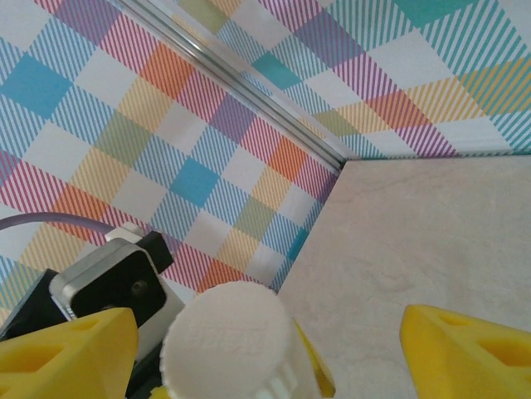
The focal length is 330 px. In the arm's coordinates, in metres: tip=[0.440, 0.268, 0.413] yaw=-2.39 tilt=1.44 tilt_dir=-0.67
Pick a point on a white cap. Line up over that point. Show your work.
White cap: at (233, 345)
Where the gripper would land: (276, 328)
Offset right in the picture ≈ -0.012 m
Offset up in the picture ≈ -0.003 m
Picture right, in the arm's axes = (cos(yaw), sin(yaw)) = (cos(-2.39), sin(-2.39)) = (-0.731, -0.683)
Picture up, in the arm's axes = (-sin(yaw), cos(yaw)) = (0.683, -0.731)
Move = offset right × picture right + offset up × picture up = -0.012 × (-0.731, -0.683) + (-0.003) × (0.683, -0.731) = (0.007, 0.010) m
New position = tip + move = (0.440, 0.268) + (0.007, 0.010) = (0.447, 0.278) m
Length of the move = √(0.007² + 0.010²) = 0.012 m
Lined up before the move (within 0.02 m)? 0.012 < 0.02, so yes
